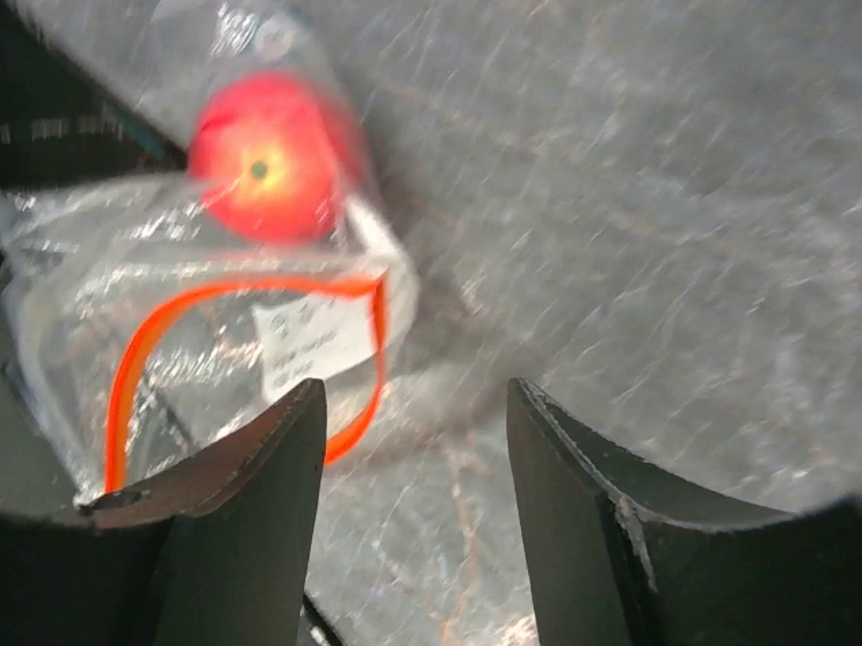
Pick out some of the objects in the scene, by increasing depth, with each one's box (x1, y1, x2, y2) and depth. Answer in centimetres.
- red apple: [190, 118, 342, 244]; 23.6 cm
- red apple: [197, 71, 369, 186]; 23.7 cm

